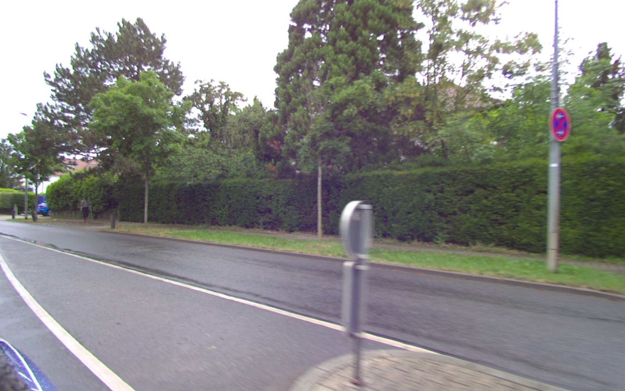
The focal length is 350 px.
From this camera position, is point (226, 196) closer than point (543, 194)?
No

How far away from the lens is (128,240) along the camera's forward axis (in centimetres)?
1362

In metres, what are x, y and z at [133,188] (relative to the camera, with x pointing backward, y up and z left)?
(-21.32, 0.43, 11.04)

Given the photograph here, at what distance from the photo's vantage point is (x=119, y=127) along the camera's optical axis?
1401 cm

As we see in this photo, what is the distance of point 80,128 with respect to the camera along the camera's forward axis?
1891cm

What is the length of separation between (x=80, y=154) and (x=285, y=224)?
1340 cm

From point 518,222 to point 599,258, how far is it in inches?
68.4

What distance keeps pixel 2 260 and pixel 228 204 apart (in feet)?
27.5

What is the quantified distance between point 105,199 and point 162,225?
844 centimetres

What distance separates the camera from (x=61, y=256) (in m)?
9.43

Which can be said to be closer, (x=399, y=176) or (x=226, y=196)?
(x=399, y=176)

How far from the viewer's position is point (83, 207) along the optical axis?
78.8 feet

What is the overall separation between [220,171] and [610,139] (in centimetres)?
1453

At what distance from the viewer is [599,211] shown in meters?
8.02

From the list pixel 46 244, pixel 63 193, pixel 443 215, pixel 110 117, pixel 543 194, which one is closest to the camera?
pixel 543 194

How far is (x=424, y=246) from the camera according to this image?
1031cm

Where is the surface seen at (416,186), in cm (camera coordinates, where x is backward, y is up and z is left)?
(-1067, 26, -314)

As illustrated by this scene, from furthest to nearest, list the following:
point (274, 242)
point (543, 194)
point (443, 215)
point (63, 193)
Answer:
point (63, 193) > point (274, 242) > point (443, 215) > point (543, 194)

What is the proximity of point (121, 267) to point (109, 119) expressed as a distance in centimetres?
577

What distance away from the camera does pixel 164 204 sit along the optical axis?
19168mm

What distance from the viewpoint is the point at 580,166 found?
8.29 m

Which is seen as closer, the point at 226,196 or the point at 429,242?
the point at 429,242

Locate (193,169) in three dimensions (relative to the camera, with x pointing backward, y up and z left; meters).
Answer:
(-15.06, 1.08, 5.17)
